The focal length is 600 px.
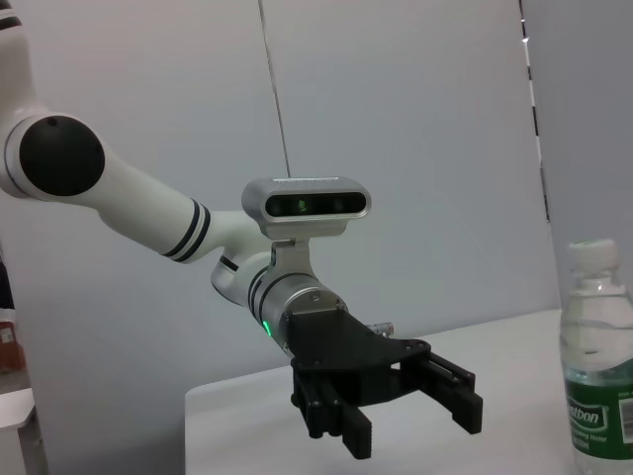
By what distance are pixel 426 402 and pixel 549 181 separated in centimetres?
45.9

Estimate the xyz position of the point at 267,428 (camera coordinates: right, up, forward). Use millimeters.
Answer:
(-60, -206, 652)

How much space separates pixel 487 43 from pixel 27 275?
2.454 feet

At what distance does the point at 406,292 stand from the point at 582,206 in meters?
0.28

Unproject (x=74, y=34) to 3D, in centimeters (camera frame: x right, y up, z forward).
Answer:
(-33.4, 27.5, 81.4)

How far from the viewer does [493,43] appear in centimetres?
92.7

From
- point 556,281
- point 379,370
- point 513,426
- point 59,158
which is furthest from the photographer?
point 556,281

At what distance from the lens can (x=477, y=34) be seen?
92.1 cm

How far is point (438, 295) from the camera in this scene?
94.0 centimetres

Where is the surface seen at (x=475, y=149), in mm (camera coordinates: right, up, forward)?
(236, 138, 935)

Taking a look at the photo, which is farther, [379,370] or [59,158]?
[59,158]

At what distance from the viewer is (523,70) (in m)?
0.94

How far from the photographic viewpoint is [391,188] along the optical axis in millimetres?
916

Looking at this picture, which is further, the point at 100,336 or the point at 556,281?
the point at 556,281

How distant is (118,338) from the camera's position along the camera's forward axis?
847 mm

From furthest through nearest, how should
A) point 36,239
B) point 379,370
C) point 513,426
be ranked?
point 36,239
point 513,426
point 379,370

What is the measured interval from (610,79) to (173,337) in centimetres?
68.1

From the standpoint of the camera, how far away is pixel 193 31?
0.84 m

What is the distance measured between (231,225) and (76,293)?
13.48 inches

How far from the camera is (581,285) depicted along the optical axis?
429 millimetres

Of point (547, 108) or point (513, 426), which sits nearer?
point (513, 426)

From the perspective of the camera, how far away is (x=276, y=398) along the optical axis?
2.455 feet

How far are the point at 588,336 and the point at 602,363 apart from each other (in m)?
0.02
